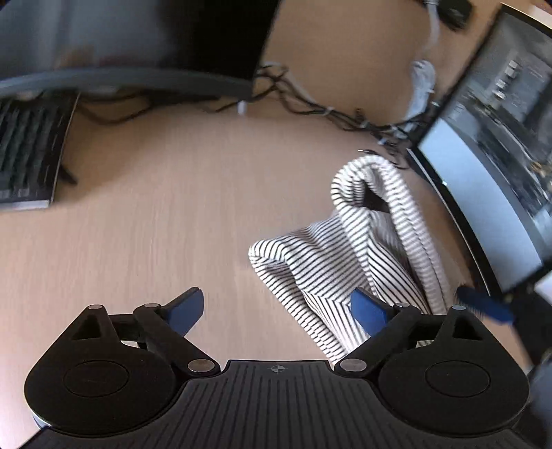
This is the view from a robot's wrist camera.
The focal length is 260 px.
1. Which of these two is further from the camera: the monitor at (493, 162), the surface at (144, 284)?
Options: the surface at (144, 284) | the monitor at (493, 162)
the monitor at (493, 162)
2. What's the depth to the wooden desk at (165, 221)?
Options: 13.2 cm | 18.6 cm
18.6 cm
3. How far back from the lens is the surface at (165, 191)?
Options: 31.8 cm | 20.2 cm | 12.9 cm
20.2 cm
4. Is distance camera to the surface at (84, 142) smaller than 10 cm?
Options: Yes | No
No
5. Where along the depth axis is the surface at (296, 77), counting from the camera?
Options: 17.6 cm | 75.4 cm | 36.5 cm | 8.5 cm
36.5 cm
6. what is distance of the surface at (90, 283) to the camera
Options: 3.5 cm | 1.8 cm | 6.9 cm | 13.6 cm
13.6 cm
